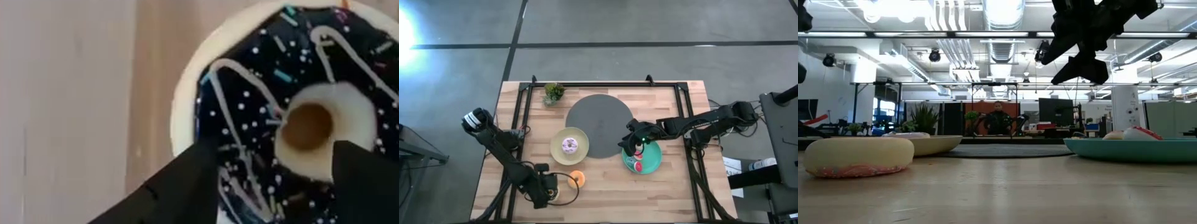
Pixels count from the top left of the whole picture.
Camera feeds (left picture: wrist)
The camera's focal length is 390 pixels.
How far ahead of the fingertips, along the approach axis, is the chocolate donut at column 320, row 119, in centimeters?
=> 2.3 cm
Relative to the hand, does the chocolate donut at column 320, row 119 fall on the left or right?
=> right
